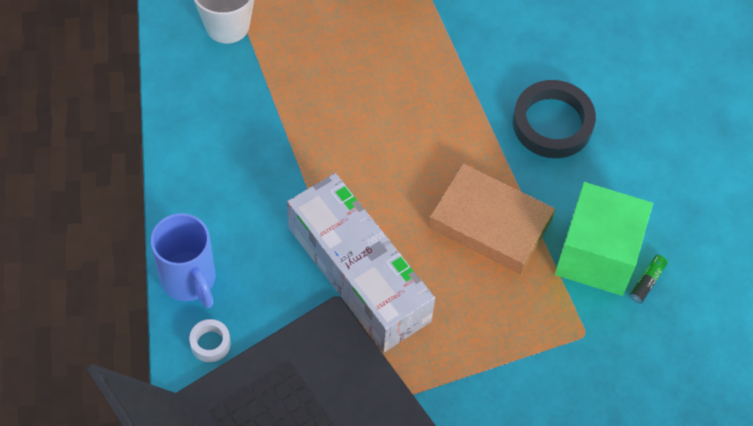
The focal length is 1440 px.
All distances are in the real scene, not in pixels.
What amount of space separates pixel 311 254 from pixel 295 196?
79 millimetres

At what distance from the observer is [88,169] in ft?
9.319

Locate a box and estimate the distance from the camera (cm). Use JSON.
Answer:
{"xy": [360, 262], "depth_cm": 169.4}

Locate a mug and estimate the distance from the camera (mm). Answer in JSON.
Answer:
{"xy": [184, 247], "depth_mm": 1758}

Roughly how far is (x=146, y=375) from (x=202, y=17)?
96.2 cm

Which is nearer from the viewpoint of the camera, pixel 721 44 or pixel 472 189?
pixel 472 189

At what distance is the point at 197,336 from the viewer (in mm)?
1710

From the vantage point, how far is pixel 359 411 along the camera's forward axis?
167.0 cm

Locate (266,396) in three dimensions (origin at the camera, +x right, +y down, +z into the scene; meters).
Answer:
(-0.128, 0.214, 1.674)

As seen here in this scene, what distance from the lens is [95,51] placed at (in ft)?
9.755

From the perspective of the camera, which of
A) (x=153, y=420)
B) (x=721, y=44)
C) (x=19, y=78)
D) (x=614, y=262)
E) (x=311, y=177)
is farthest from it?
(x=19, y=78)

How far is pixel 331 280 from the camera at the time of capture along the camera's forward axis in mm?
1747

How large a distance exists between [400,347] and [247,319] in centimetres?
18.8

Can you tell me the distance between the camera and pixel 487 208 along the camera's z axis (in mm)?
1779

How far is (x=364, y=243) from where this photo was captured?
1.705 m

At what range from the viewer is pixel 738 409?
1.698 metres

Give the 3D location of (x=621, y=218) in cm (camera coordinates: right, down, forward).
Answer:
(29.2, 0.7, 171.4)

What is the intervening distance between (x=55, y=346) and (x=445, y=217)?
1147mm

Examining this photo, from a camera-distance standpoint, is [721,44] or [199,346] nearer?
[199,346]
